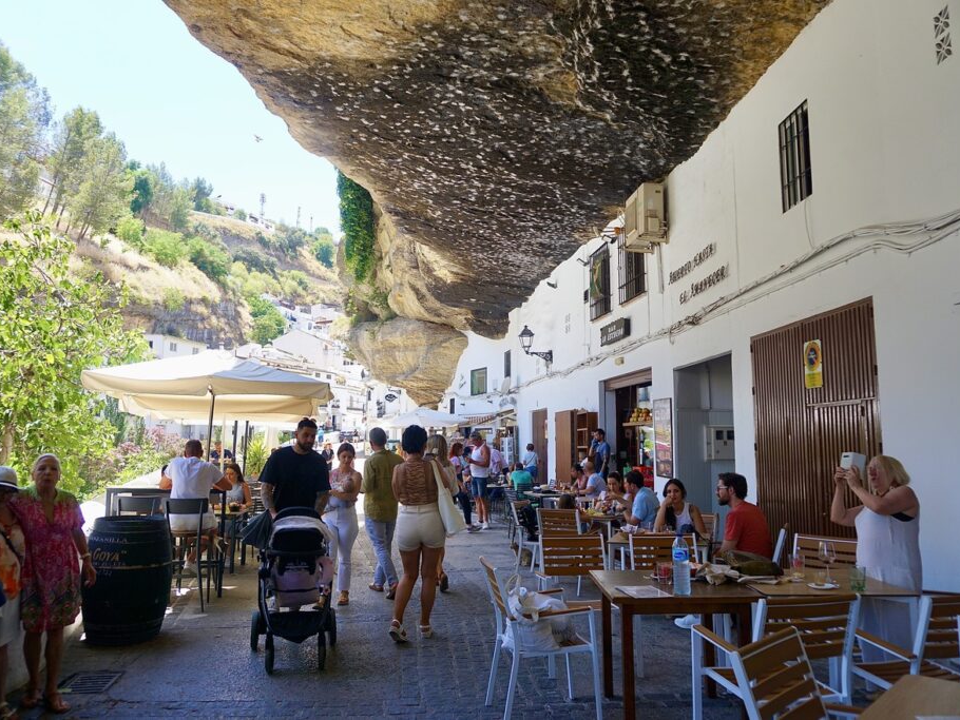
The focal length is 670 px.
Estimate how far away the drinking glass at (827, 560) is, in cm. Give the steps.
Edges: (823, 539), (831, 588)
Actual size ≈ 33.5 cm
Size in the image = √((831 - 823)² + (588 - 539)²) = 50 px
Depth = focal length × actual size / size in the image = 670 × 33.5 / 50 = 448.9 cm
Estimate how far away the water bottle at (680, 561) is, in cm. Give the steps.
Edges: (680, 534), (682, 596)
Actual size ≈ 34.2 cm
Size in the image = √((682 - 680)² + (596 - 534)²) = 62 px
Depth = focal length × actual size / size in the image = 670 × 34.2 / 62 = 369.6 cm
